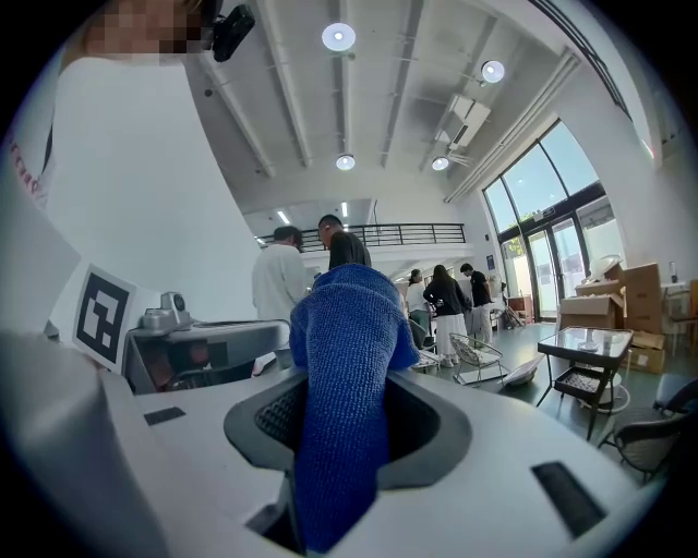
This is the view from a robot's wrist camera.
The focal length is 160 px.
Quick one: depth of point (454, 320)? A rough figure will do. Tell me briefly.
Seen from the camera, point (454, 320) lies at a depth of 2.0 m.
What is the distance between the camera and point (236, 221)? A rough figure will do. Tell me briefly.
Relative to the camera, point (236, 221) sits at a depth of 2.1 m.
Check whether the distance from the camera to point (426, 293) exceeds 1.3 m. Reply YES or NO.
YES
